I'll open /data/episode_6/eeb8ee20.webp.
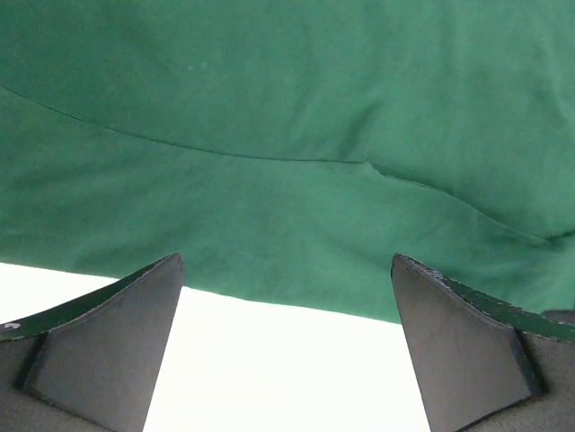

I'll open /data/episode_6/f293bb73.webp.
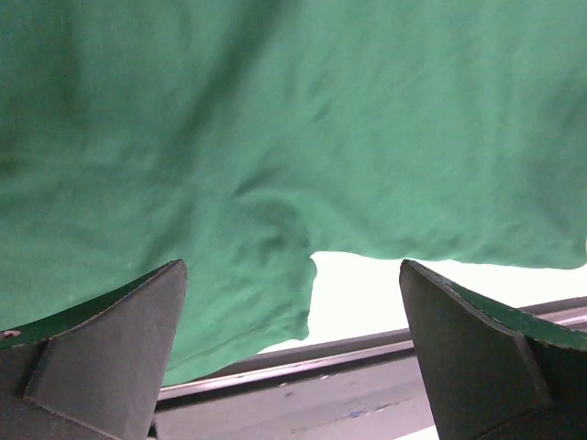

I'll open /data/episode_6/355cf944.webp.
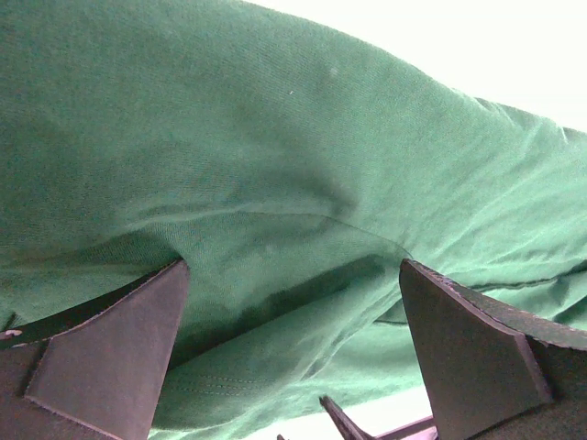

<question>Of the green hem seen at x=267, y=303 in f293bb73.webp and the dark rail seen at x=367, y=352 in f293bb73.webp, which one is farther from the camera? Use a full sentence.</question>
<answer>Of the dark rail seen at x=367, y=352 in f293bb73.webp and the green hem seen at x=267, y=303 in f293bb73.webp, the one with the larger depth is the dark rail.</answer>
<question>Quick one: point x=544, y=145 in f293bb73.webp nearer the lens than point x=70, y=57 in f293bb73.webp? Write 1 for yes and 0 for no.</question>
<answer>0</answer>
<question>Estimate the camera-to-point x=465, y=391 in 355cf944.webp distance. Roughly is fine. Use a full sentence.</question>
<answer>The depth of point x=465, y=391 in 355cf944.webp is 9 cm.</answer>
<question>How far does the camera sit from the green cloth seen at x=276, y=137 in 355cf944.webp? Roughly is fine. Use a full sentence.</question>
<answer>Seen from the camera, the green cloth seen at x=276, y=137 in 355cf944.webp lies at a depth of 13 cm.</answer>
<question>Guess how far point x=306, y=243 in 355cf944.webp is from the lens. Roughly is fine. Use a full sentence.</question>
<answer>The camera sees point x=306, y=243 in 355cf944.webp at a depth of 17 cm.</answer>
